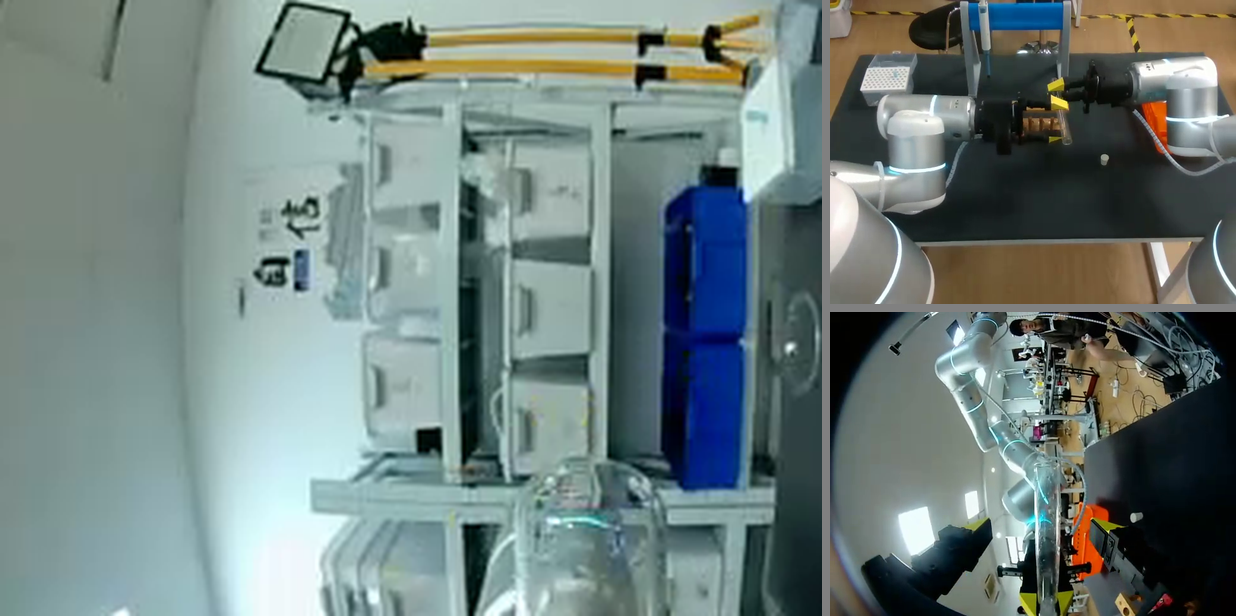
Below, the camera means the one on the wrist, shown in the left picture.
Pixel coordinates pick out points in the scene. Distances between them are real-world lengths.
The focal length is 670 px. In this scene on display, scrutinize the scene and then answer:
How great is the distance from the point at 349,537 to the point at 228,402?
0.856 m

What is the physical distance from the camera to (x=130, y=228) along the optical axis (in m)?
2.407

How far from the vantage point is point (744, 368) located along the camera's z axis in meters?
1.636

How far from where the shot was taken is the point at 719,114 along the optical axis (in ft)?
6.519

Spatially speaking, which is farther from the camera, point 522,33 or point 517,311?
point 522,33

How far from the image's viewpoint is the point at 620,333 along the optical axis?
228.1cm

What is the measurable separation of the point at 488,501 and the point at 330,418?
2.920 feet

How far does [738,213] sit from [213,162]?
6.741 ft

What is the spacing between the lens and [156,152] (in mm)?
2531

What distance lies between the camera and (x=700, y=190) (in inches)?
64.41

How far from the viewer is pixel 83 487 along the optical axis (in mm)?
2077

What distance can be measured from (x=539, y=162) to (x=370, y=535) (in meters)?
1.296

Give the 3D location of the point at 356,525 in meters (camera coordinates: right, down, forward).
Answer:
(-0.212, 0.735, 2.219)

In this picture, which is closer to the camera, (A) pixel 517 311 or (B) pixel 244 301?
(A) pixel 517 311

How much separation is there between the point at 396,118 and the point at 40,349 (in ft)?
4.360

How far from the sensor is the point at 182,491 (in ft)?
8.758

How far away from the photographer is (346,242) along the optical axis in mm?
2523

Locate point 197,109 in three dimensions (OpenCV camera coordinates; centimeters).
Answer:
(-96.6, -87.0, 273.6)

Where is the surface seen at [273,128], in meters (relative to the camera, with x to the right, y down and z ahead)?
(-0.585, -0.731, 2.628)

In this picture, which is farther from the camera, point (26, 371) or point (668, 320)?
point (668, 320)

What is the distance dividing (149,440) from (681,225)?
83.35 inches

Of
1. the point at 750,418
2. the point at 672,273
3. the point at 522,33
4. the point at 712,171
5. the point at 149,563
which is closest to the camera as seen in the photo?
the point at 750,418

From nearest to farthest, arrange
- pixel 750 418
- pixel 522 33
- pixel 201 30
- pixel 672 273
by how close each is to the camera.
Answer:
pixel 750 418 → pixel 522 33 → pixel 672 273 → pixel 201 30
